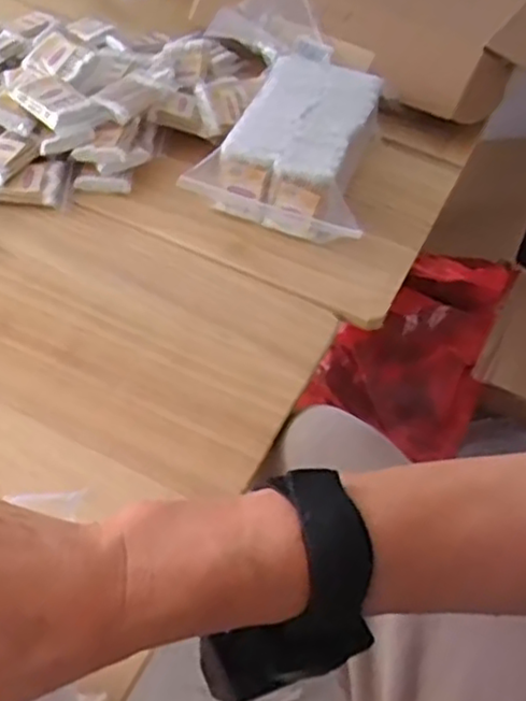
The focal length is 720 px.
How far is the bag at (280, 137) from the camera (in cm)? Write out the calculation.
Edges: (178, 184), (361, 231)
Physical span ≈ 20.3 cm
Apparent span = √((361 - 178)² + (231 - 184)²) = 189 px
Distance from the camera = focal length · physical span / apparent span = 720 · 20.3 / 189 = 77.3 cm
